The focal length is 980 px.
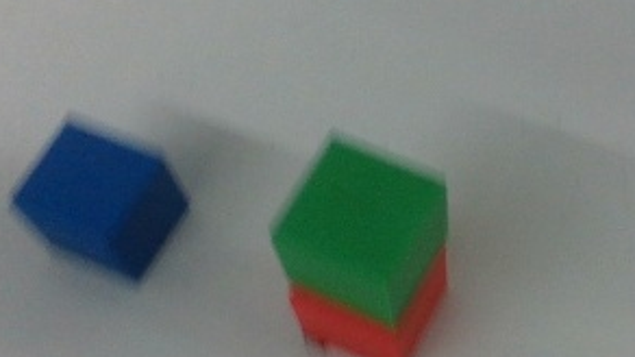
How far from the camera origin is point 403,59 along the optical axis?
52.8 cm

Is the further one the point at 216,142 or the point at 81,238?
the point at 216,142

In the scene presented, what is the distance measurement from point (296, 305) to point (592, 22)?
239 mm

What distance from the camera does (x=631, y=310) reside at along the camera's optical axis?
43.9 centimetres

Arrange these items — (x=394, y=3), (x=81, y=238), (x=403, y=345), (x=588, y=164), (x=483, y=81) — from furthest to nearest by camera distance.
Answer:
(x=394, y=3) → (x=483, y=81) → (x=588, y=164) → (x=81, y=238) → (x=403, y=345)

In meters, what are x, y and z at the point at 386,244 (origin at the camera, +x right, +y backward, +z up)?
(0.025, -0.355, -0.024)

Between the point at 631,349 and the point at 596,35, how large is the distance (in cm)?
18.0

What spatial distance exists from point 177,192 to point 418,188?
0.149 meters

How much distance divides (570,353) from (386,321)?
104mm

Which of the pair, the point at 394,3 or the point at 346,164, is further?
the point at 394,3

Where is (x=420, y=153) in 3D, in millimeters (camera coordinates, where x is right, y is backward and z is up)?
(52, -495, 13)

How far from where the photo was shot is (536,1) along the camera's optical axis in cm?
54.1

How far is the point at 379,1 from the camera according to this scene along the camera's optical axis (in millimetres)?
550

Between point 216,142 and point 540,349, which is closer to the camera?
point 540,349

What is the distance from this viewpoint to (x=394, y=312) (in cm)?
37.4

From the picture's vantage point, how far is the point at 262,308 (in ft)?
1.500

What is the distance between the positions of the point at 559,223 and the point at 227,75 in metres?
0.192

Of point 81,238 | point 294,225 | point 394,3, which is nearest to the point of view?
point 294,225

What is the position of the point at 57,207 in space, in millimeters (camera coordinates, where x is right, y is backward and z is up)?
(-113, -439, -13)

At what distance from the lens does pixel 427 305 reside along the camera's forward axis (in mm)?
421

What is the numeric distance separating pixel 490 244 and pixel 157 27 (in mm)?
222

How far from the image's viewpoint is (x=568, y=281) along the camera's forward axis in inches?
17.68

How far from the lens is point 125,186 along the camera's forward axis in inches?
17.39
